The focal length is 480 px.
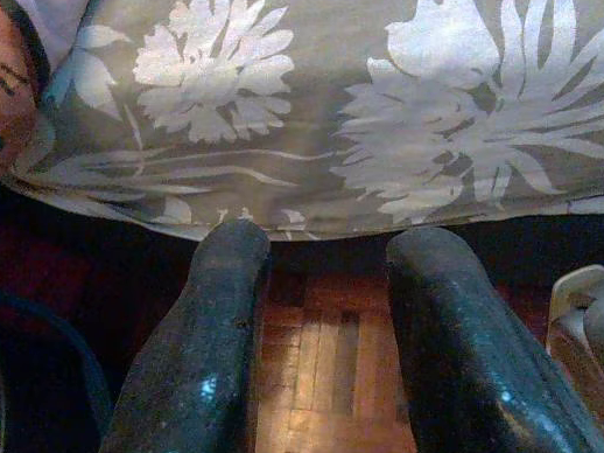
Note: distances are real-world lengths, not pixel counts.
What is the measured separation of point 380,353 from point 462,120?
1.330 feet

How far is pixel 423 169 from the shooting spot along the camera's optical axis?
0.316 m

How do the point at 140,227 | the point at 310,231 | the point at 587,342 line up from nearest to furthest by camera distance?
the point at 587,342 < the point at 310,231 < the point at 140,227

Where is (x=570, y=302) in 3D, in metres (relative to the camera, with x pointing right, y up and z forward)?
(0.155, -0.044, 0.275)

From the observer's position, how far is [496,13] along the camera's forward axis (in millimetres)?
237

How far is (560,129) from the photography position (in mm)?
267

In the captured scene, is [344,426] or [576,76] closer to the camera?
[576,76]

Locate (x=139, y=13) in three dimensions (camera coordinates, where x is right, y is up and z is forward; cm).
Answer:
(-9.9, 12.9, 28.1)

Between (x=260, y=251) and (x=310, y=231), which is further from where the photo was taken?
(x=310, y=231)

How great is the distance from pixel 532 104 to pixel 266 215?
215 mm

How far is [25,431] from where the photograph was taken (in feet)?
1.284

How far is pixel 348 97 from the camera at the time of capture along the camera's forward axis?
27.4 centimetres

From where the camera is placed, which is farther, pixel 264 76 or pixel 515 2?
pixel 264 76

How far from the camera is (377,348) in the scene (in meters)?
0.616

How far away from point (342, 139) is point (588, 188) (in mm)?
162

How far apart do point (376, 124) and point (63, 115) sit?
21.4 cm

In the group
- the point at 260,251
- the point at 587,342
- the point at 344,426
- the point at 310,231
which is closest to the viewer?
the point at 260,251

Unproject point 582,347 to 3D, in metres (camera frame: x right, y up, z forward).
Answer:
(0.138, -0.059, 0.235)

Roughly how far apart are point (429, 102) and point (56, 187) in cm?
33.0

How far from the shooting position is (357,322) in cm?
63.5

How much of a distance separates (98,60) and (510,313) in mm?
298

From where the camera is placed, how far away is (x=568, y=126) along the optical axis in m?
0.265

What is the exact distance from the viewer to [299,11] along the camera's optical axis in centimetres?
26.0
